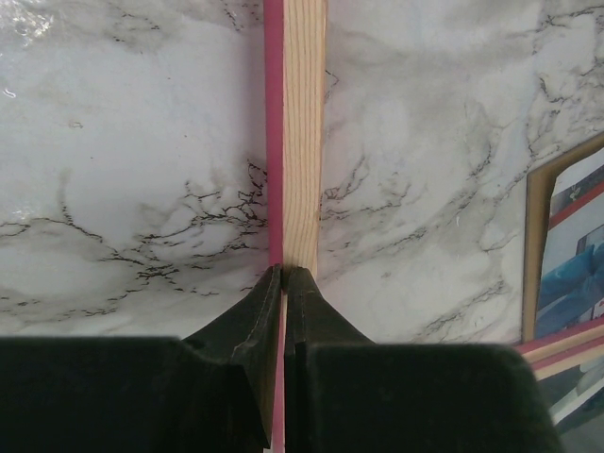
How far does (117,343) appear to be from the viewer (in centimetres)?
3.4

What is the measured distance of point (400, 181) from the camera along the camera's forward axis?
17.8cm

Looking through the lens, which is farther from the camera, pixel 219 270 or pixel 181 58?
pixel 219 270

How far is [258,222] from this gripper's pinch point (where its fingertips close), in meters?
0.027

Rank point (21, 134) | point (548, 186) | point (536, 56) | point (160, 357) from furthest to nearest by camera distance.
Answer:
point (548, 186), point (536, 56), point (21, 134), point (160, 357)

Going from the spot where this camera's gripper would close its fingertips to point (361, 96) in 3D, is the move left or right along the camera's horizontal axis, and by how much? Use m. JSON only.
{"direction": "right", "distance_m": 0.030}

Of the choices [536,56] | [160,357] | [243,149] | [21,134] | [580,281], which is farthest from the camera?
[580,281]

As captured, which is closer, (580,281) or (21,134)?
(21,134)

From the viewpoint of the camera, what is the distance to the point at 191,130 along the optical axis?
0.428 feet

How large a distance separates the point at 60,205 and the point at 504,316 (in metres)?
0.280

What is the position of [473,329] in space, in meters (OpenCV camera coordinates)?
(0.119, 0.070, 0.259)

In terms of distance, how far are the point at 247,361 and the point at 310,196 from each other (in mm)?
86

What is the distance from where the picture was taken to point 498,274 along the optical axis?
0.244 meters

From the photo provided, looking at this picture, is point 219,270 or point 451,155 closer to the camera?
point 219,270

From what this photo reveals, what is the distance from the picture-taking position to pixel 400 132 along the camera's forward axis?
6.55 inches

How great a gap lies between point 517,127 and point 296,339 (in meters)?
0.182

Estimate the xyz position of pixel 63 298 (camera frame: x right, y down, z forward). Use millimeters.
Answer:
(-90, 25, 136)

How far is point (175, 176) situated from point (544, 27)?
18.4cm

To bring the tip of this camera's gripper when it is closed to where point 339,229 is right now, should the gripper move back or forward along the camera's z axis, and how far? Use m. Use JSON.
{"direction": "forward", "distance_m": 0.026}

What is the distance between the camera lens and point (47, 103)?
0.363 ft

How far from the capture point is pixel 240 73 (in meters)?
0.129

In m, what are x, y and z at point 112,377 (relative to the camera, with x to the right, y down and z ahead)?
(-0.017, 0.013, 0.032)

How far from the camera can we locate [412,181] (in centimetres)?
18.1

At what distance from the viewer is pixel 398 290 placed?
0.687ft

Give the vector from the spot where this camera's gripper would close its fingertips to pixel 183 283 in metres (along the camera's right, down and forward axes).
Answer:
(-0.044, 0.003, 0.004)

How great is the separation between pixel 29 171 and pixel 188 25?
0.069m

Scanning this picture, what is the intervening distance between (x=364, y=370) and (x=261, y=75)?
123mm
